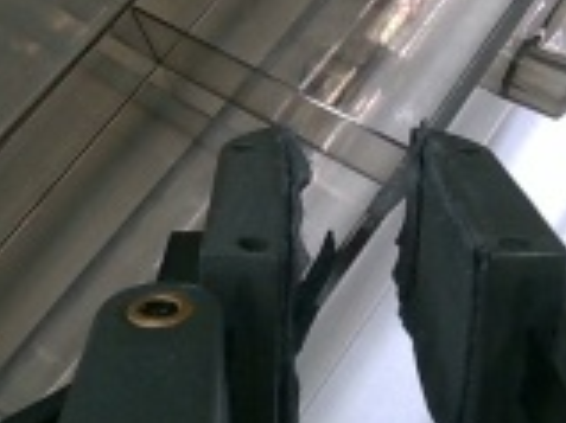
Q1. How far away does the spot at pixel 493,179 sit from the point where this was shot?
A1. 0.093 m

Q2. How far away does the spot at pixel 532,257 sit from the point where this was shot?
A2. 0.077 m

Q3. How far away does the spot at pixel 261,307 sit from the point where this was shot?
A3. 0.080 m

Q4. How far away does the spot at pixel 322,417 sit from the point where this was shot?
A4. 0.157 m

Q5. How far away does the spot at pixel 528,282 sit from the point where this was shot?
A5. 0.078 m

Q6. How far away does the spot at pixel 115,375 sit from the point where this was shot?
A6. 0.066 m

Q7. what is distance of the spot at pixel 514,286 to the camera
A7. 0.078 m

